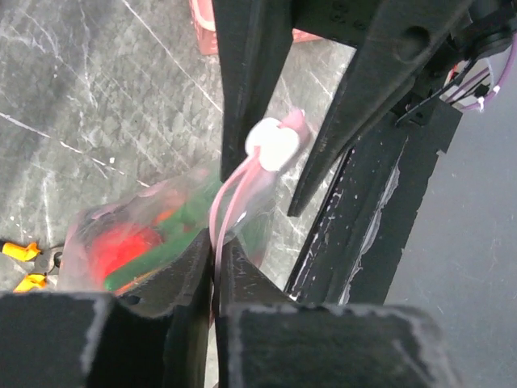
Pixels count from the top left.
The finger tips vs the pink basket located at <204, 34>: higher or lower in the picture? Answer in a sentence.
In the picture, the finger tips appear lower than the pink basket located at <204, 34>.
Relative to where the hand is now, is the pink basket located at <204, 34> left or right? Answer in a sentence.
Aligning the TCP with the pink basket located at <204, 34> requires a shift to the left.
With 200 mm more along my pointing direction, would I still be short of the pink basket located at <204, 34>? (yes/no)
Yes.
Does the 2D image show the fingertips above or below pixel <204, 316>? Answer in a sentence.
In the 2D image, the fingertips are above pixel <204, 316>.
